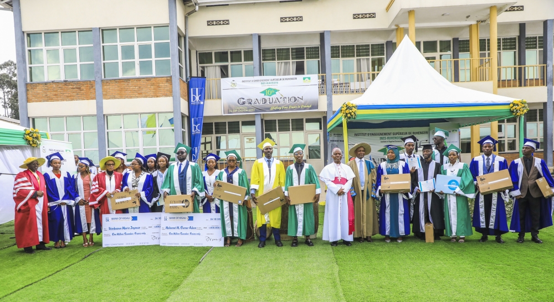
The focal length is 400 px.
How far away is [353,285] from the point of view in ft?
16.6

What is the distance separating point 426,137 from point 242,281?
288 inches

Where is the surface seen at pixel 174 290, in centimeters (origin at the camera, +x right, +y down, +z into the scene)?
(-128, 176, 504)

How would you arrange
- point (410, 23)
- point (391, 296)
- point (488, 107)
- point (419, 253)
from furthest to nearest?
point (410, 23), point (488, 107), point (419, 253), point (391, 296)

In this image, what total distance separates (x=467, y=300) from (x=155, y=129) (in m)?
13.2

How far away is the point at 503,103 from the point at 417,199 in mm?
3170

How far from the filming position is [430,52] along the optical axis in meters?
18.2

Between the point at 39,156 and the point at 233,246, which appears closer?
the point at 233,246

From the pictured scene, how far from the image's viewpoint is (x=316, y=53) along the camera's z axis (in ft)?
60.6

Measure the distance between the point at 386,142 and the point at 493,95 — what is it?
9.12 ft

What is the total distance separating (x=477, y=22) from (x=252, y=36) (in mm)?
9207

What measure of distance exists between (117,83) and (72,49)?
2.23m

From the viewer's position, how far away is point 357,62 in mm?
18516

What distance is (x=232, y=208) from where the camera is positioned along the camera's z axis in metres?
7.44

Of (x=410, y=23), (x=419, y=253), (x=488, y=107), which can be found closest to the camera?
(x=419, y=253)

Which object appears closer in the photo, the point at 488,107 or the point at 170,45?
the point at 488,107

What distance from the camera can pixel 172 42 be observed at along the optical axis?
1502 centimetres

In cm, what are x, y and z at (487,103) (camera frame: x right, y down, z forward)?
(460, -105, 874)

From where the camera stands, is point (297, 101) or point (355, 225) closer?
point (355, 225)

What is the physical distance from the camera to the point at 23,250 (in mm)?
7781

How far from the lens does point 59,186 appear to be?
786 centimetres

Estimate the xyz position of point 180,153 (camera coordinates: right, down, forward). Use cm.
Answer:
(-181, 5, 751)

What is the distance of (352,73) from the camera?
17.2 meters
